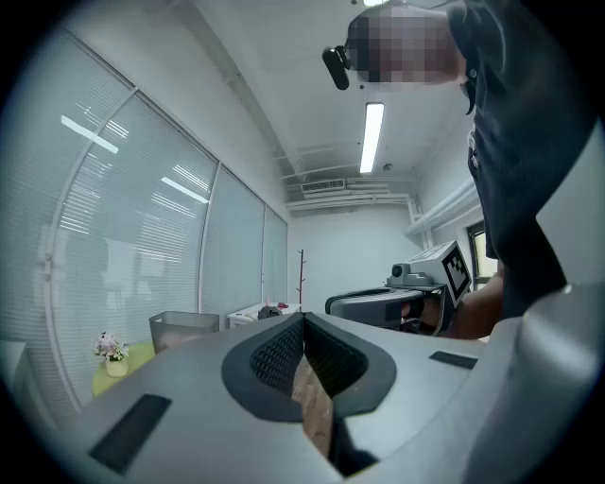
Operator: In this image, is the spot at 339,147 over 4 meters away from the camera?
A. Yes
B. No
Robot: B
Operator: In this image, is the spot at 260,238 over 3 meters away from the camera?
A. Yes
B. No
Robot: B
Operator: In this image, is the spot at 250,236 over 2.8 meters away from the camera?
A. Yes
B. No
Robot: B
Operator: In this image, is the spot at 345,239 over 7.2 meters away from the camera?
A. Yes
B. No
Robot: B
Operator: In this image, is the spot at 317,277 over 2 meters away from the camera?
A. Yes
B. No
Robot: A
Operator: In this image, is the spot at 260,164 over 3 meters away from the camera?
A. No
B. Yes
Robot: A
